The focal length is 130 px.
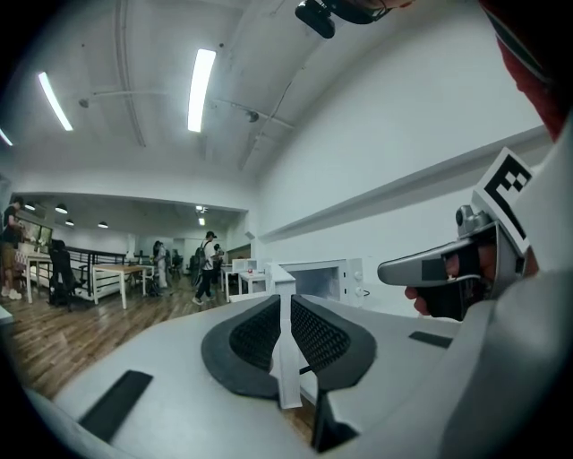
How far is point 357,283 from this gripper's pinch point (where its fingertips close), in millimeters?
593

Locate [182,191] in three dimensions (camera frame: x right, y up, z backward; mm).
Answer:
(-2115, 743, -2256)

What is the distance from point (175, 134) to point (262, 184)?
211.8cm

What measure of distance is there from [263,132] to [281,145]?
1.313 feet

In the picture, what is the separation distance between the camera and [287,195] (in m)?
1.921

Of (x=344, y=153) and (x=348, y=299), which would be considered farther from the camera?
(x=344, y=153)

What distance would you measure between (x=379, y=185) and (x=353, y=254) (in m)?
0.639

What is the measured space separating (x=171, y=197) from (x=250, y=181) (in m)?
1.757

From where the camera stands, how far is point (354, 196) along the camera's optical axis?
3.371 feet

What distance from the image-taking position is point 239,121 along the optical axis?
1.843 metres

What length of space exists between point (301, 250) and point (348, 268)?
1252 mm

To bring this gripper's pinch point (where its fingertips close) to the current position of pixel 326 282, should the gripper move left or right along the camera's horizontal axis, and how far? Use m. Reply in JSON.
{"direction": "right", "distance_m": 0.190}

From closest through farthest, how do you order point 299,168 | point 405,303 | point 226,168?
1. point 405,303
2. point 299,168
3. point 226,168

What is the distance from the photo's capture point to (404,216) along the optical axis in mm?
812

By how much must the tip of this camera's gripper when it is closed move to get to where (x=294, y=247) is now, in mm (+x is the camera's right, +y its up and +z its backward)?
(82, -233, -1868)

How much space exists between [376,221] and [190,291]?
14.794ft

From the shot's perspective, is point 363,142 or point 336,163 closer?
point 363,142

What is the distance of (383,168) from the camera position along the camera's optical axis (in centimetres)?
81.7

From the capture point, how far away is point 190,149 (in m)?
2.321

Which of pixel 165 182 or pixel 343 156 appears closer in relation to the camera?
pixel 343 156

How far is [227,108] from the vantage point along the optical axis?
5.157ft

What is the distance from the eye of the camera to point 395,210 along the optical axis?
87.3 centimetres

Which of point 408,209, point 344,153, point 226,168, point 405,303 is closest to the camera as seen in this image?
point 405,303

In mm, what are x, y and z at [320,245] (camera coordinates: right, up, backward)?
(380, -193, -1528)

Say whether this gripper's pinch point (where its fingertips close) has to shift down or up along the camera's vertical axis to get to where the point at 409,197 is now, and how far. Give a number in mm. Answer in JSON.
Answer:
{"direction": "up", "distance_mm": 278}

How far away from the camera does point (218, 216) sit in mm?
4794

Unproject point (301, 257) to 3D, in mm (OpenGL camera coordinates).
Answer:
(181, -400, -1816)
